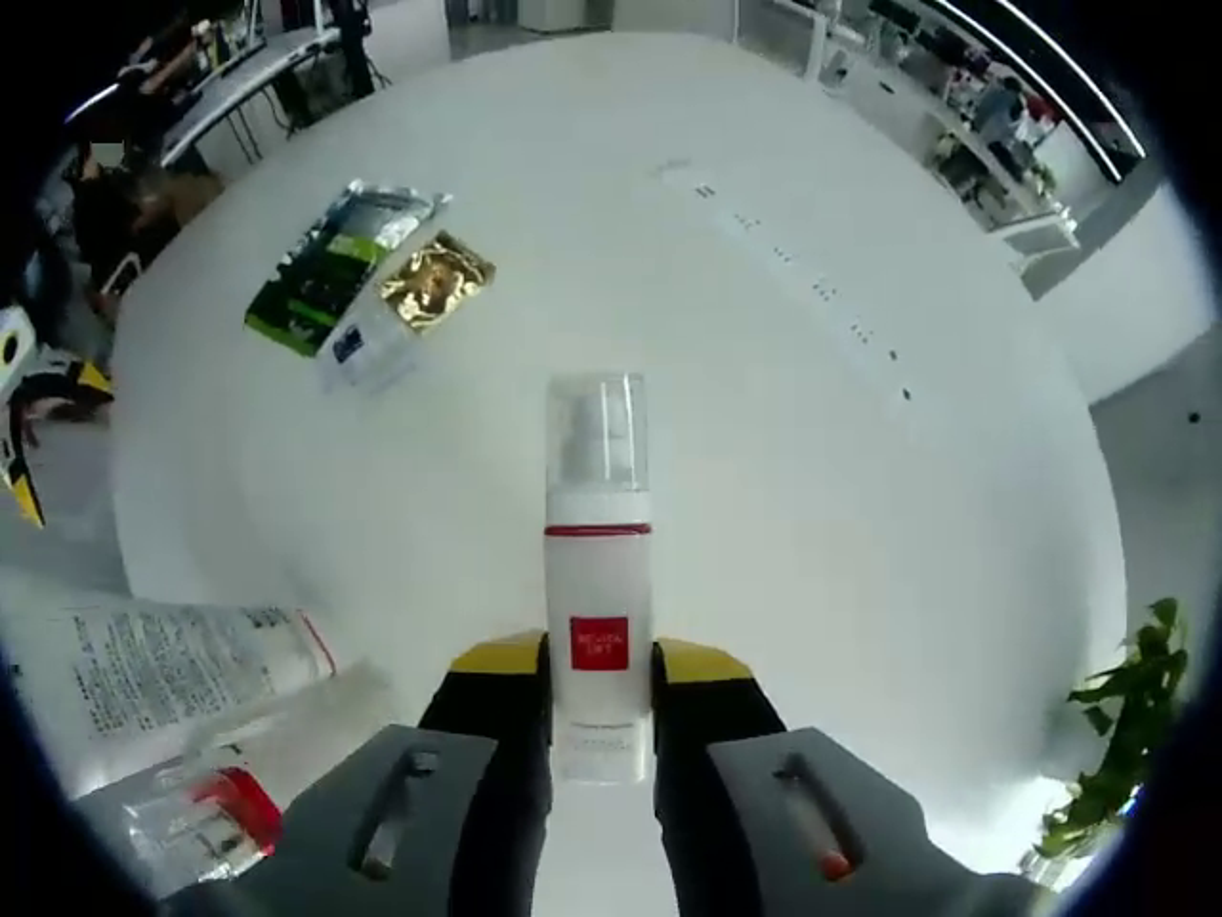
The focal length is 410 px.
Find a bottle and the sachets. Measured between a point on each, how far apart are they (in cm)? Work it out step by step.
Bottle: pixel (598, 574), depth: about 10.0 cm
Sachets: pixel (327, 270), depth: about 22.2 cm
Difference across the image: about 26.3 cm
Depth difference = 22.2 - 10.0 = 12.2 cm
Total distance = sqrt(difference across the image^2 + depth difference^2) = sqrt(26.3^2 + 12.2^2) = 29.0 cm
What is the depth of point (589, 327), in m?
0.226
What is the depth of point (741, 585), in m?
0.196
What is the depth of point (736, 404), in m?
0.223
